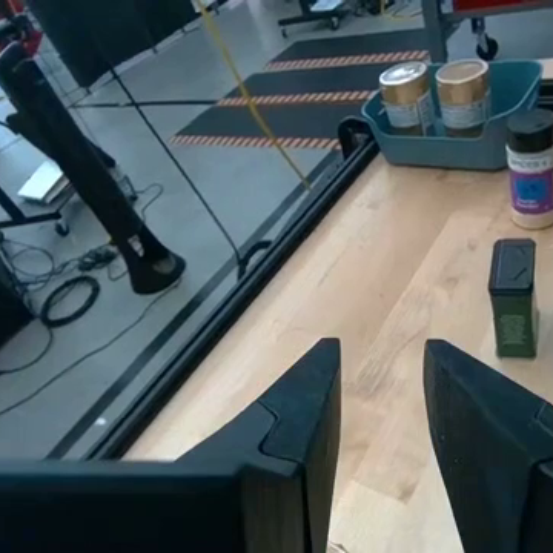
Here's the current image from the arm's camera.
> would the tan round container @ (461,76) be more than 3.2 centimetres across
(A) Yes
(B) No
A
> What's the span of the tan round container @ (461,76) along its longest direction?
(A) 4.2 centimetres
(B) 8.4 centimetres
B
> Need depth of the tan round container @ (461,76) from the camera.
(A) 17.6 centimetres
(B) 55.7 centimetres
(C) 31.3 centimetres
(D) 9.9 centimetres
B
